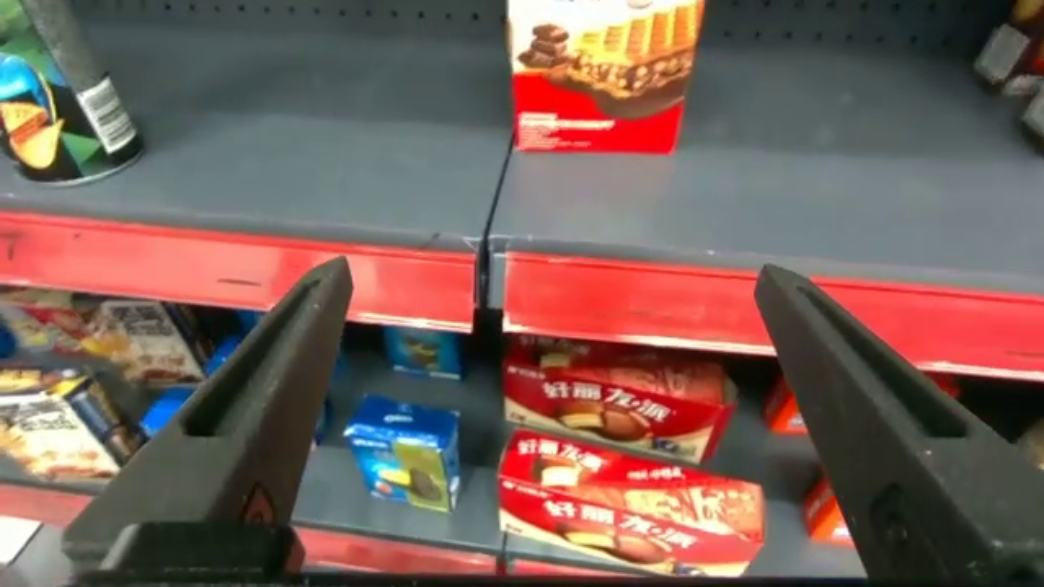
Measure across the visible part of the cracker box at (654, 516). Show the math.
Physical size ≈ 23.0 cm
Edge pixels: (499, 478), (760, 542)
Apparent size = √((760 - 499)² + (542 - 478)²) = 269 px
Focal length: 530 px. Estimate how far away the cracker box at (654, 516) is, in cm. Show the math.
Distance from the camera = focal length · physical size / apparent size = 530 · 23.0 / 269 = 45.3 cm
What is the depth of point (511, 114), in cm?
36.1
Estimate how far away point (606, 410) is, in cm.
58.3
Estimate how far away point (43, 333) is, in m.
0.660
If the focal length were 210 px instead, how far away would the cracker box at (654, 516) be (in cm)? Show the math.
Distance from the camera = focal length · physical size / apparent size = 210 · 23.0 / 269 = 18.0 cm
